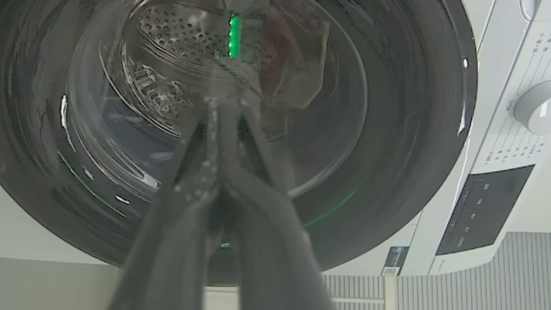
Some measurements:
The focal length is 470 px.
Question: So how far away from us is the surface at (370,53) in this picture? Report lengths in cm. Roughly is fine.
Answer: 43 cm.

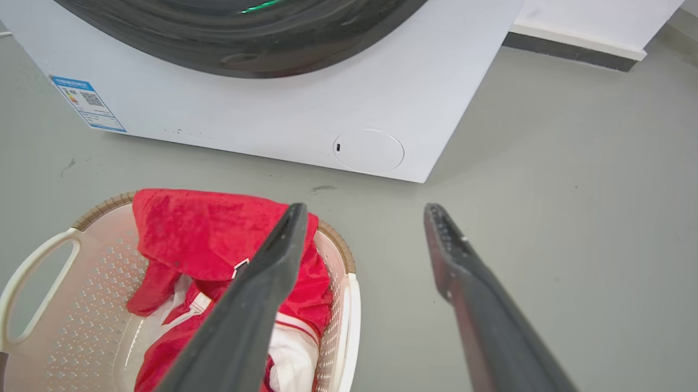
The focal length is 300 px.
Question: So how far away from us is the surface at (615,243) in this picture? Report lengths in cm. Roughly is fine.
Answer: 52 cm.

